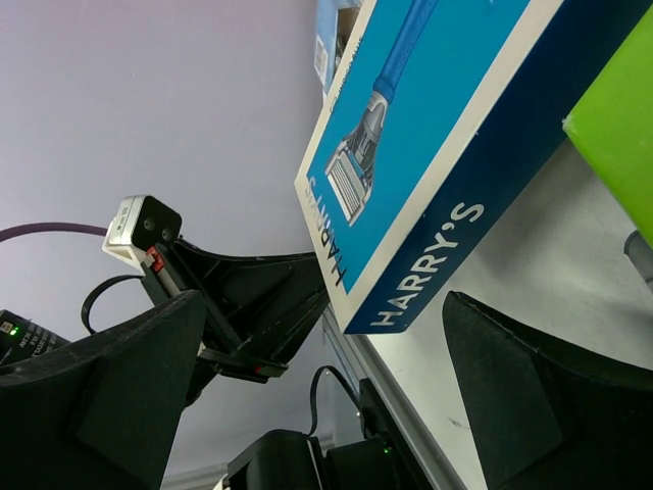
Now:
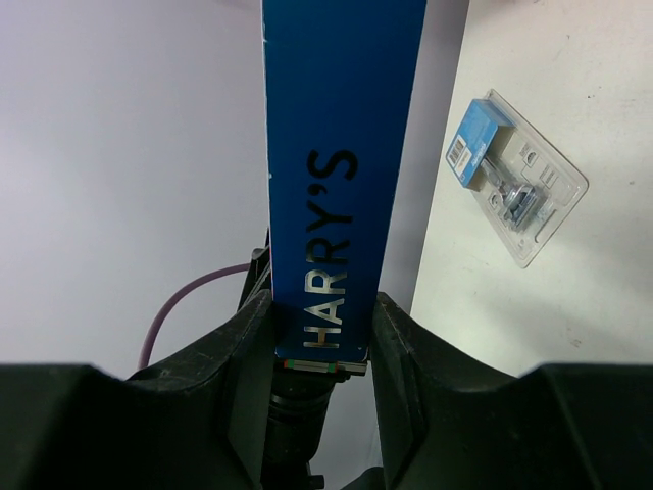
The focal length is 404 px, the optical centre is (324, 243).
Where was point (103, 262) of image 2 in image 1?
out of view
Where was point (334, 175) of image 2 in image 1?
moved
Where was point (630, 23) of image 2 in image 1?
out of view
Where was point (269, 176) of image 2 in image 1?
moved
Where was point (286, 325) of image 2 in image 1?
moved
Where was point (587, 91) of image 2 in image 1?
out of view
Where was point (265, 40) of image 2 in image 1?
moved
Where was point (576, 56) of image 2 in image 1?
out of view
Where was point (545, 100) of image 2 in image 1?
out of view
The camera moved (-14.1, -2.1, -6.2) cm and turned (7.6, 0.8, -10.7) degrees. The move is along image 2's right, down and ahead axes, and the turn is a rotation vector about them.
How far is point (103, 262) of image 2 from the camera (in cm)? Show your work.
Match in image 1: out of view, so can't triangulate
Estimated depth ~ 53.8 cm
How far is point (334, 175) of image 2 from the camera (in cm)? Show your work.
Match in image 1: it moved, so can't triangulate
Estimated depth ~ 10.3 cm
